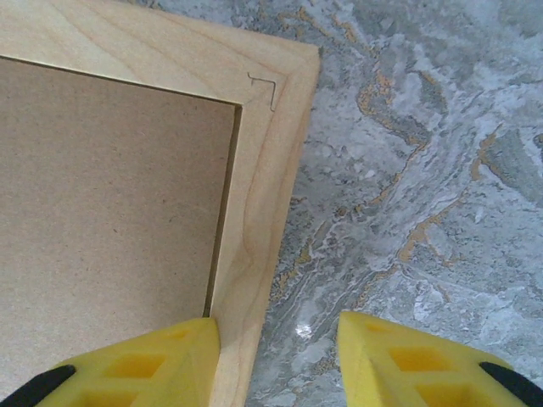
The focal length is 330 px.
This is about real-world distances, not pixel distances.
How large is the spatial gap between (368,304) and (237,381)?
1.98 inches

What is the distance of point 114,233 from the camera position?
0.09 metres

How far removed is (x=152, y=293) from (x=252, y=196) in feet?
0.14

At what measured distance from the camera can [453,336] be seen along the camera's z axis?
4.58 inches

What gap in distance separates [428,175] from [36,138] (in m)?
0.11

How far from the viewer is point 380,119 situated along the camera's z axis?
9.1 cm

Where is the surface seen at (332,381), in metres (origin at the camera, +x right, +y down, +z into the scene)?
(0.022, 0.065, 0.120)

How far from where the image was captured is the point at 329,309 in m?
0.11

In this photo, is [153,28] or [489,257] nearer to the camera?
[153,28]

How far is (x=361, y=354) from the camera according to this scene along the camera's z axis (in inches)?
2.75

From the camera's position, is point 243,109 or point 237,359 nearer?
point 243,109

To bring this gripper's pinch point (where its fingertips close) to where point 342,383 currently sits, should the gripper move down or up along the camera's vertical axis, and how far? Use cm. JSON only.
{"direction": "down", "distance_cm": 3.1}

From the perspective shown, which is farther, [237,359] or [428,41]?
[237,359]

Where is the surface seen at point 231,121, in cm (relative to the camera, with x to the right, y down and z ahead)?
(-1.1, -2.1, 8.6)

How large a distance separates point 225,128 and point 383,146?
0.145 feet

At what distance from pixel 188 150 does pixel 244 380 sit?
7.6 centimetres

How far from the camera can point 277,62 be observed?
81 mm

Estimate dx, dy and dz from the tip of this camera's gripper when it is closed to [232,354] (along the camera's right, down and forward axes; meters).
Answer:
(-0.014, 0.013, 0.012)

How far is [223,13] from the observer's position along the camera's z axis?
8.1 centimetres

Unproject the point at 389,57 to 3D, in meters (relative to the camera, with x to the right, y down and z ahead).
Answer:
(0.031, -0.038, 0.086)

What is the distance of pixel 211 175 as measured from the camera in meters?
0.09

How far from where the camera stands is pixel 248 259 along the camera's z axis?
96mm

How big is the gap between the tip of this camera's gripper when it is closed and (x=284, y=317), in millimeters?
17

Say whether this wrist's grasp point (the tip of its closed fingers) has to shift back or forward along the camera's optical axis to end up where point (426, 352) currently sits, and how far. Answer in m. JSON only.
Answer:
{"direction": "back", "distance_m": 0.023}

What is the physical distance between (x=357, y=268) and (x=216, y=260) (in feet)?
0.15
